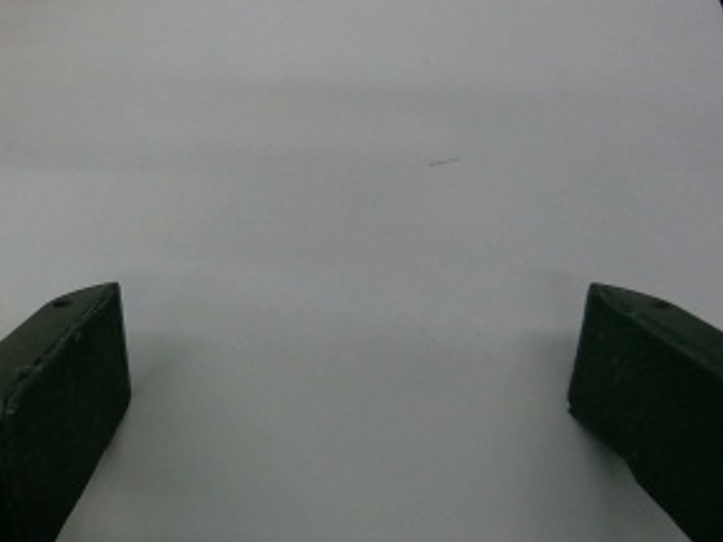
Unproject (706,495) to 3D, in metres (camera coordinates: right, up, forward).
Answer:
(0.040, -0.026, 0.068)

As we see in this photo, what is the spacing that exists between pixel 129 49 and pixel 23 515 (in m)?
0.119

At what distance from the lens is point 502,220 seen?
0.122m

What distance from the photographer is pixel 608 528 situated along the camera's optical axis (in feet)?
0.315

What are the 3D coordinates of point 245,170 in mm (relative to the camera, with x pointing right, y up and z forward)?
(-26, 23, 122)

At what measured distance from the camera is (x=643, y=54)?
5.87 inches

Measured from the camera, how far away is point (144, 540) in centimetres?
8.6

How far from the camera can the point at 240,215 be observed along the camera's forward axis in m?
0.116

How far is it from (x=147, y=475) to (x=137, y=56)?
0.340 feet

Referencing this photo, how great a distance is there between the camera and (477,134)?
0.434 feet

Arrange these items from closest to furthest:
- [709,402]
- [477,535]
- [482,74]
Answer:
[709,402] < [477,535] < [482,74]

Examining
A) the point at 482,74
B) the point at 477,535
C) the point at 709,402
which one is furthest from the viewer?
the point at 482,74

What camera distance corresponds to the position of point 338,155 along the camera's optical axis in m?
0.126

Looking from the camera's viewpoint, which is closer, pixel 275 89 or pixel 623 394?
pixel 623 394

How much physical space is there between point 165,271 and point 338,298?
0.036m

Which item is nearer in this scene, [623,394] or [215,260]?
[623,394]

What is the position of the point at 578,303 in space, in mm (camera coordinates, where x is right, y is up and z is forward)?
(43, -7, 115)

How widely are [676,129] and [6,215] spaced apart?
0.155m

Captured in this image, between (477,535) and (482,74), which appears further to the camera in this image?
(482,74)

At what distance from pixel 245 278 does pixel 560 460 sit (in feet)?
0.219

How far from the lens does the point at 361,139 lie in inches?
5.07

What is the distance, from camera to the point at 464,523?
9.3 cm

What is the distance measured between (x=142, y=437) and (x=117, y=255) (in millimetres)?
38
